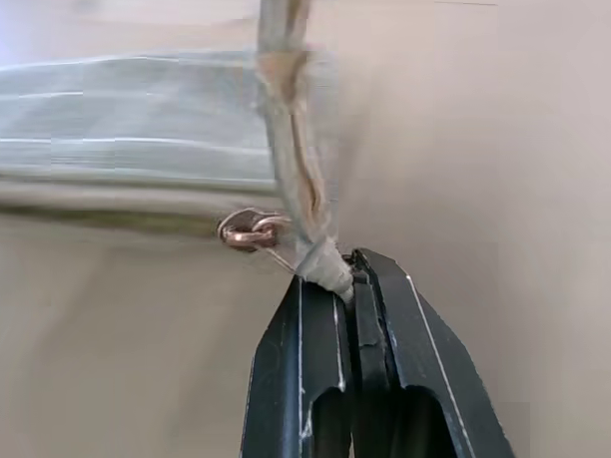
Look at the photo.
Input: Which is farther away in this picture, the surface at [305, 340] or the surface at [66, 120]?
Output: The surface at [66, 120]
Input: What is the depth value of the surface at [515, 312]?
Output: Around 11 centimeters
Input: What's farther from the viewpoint: the surface at [326, 243] or the surface at [39, 102]?
Output: The surface at [39, 102]
Input: How far are the surface at [326, 243] and the surface at [305, 340] from each other?
Output: Around 2 centimeters
Input: Is the surface at [346, 342] further back in the scene than the surface at [140, 113]?
Output: No
Input: So how far is the surface at [346, 342] from the surface at [140, 113]?
Output: Around 13 centimeters
